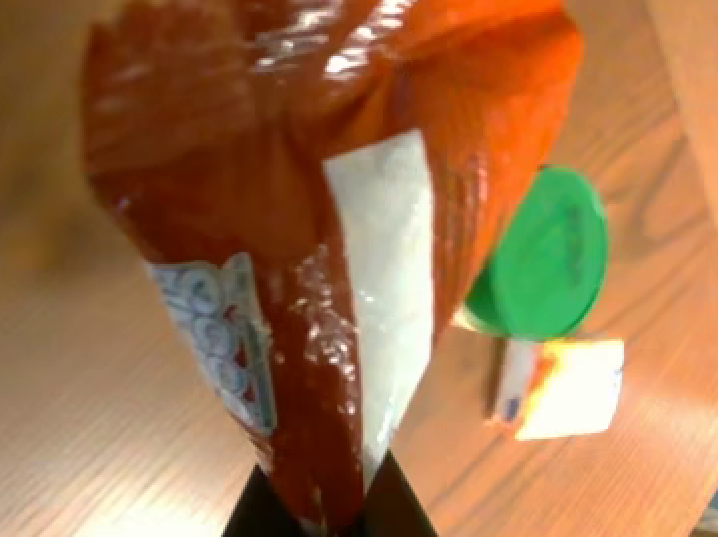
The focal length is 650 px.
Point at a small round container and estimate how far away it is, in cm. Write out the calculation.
Pixel: (530, 301)
Edge pixels: (509, 335), (594, 191)
Size in the image = sqrt((594 - 509)^2 + (335 - 191)^2) = 167 px
Physical size ≈ 6.7 cm
Depth = focal length * physical size / size in the image = 650 * 6.7 / 167 = 26.1 cm
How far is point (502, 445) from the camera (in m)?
0.368
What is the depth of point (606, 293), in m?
0.407
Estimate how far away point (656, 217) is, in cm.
42.7
